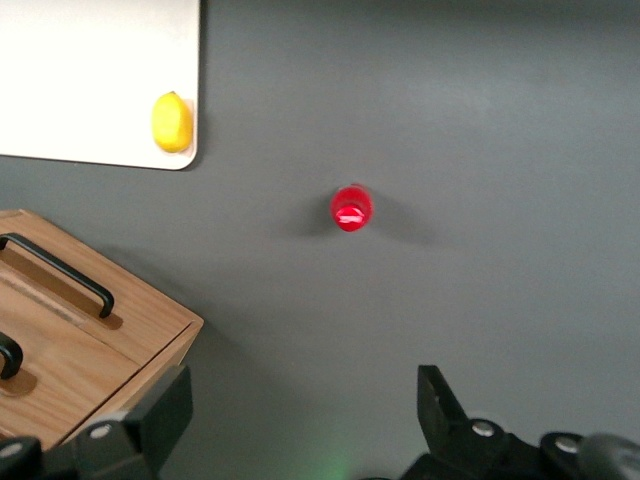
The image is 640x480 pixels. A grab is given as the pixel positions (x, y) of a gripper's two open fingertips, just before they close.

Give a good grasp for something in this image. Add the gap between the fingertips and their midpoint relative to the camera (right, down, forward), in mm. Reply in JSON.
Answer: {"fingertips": [[149, 132], [202, 116]], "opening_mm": 83, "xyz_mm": [-215, -167, 553]}

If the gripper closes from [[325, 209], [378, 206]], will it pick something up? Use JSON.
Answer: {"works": true}

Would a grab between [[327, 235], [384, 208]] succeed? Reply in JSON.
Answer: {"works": true}

